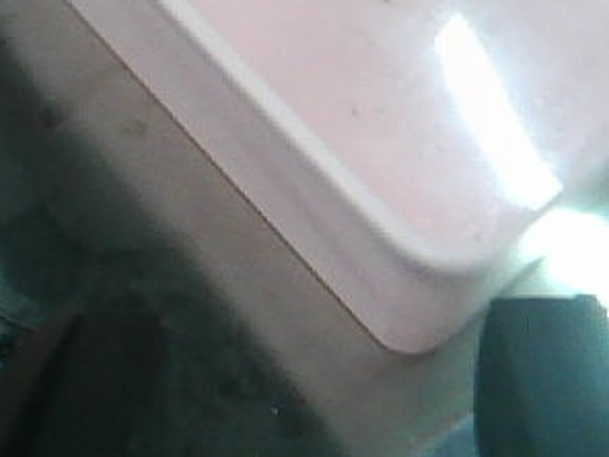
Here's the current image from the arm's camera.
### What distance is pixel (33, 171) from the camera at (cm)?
27.8cm

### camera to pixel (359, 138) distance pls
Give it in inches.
11.0in

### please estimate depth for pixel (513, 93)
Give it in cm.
28.1cm

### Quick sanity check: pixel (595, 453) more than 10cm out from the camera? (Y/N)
N

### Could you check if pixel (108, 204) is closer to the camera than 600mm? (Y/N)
Y

